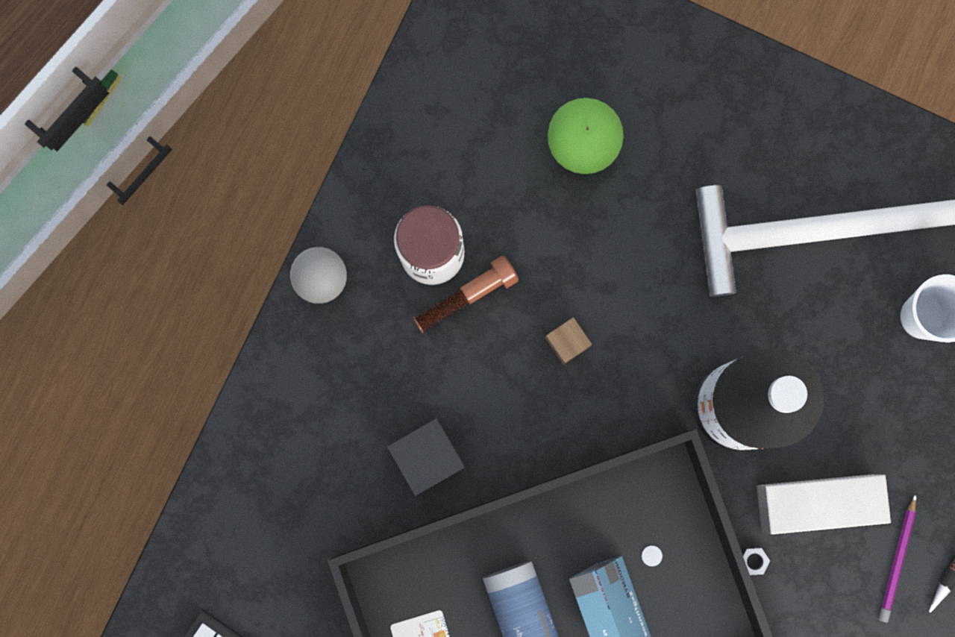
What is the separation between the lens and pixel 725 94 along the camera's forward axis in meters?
1.766

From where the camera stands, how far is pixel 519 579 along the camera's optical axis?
1673mm

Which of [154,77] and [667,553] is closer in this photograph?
[667,553]

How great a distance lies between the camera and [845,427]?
1735mm

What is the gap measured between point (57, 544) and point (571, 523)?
3.455ft

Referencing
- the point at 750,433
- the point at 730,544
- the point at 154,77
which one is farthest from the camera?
the point at 154,77

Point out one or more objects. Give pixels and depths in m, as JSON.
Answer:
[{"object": "coin", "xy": [651, 556], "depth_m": 1.721}, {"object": "block", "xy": [823, 503], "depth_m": 1.669}]

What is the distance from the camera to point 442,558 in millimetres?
1725

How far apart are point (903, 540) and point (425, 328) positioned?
526 mm

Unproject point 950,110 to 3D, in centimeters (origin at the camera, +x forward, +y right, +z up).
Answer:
(253.8, 70.2, 30.9)

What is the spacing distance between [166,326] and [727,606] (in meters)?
1.108

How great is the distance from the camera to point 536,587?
1683mm

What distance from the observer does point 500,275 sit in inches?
67.75

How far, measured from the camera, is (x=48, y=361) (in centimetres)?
251.9

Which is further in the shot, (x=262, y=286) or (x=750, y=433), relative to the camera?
(x=262, y=286)

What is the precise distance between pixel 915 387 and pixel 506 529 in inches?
17.33

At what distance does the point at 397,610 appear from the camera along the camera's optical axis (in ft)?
5.646

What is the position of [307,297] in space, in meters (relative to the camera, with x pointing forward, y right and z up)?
(1.712, -0.171, 0.021)
